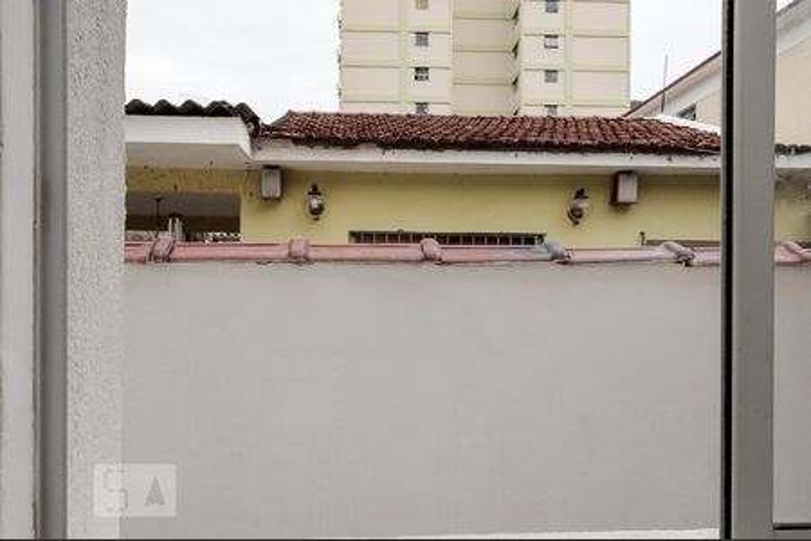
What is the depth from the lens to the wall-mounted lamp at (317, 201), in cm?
528.9
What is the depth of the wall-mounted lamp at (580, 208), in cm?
543.4
